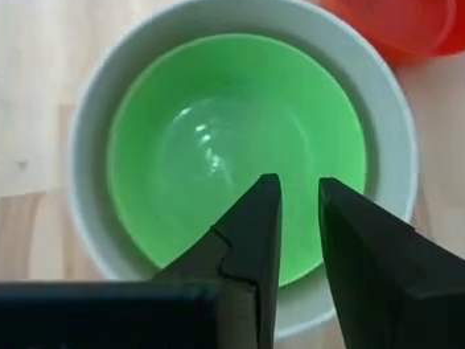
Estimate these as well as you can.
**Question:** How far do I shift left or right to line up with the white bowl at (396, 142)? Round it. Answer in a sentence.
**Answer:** The lateral move that lines the hand up with the white bowl at (396, 142) is 5 cm to the right.

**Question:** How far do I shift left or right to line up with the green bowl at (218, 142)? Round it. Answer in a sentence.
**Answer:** The lateral move that lines the hand up with the green bowl at (218, 142) is 3 cm to the left.

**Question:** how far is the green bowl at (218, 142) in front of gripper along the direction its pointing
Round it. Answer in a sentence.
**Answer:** The along-axis distance from the fingertips to the green bowl at (218, 142) works out to 12 cm.

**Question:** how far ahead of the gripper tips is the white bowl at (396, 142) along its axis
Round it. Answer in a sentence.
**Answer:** The axial distance from the jaws to the white bowl at (396, 142) is 8 cm.

